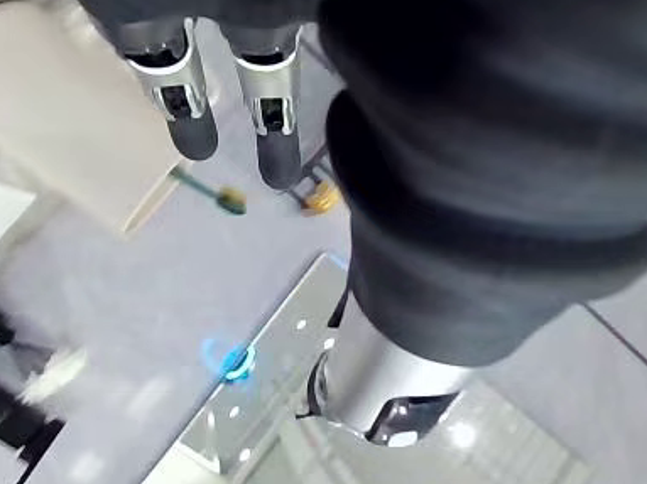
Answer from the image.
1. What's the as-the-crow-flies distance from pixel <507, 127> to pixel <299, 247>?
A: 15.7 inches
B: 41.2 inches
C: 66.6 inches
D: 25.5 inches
D
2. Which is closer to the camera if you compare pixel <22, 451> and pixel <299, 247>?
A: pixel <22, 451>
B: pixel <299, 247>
A
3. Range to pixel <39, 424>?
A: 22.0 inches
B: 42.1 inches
A
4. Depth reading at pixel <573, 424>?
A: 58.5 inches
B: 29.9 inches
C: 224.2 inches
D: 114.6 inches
B
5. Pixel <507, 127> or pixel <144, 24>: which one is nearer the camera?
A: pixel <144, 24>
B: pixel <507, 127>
B
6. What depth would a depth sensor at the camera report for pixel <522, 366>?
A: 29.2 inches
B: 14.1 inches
A
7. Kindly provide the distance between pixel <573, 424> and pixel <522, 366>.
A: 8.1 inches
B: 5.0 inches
B
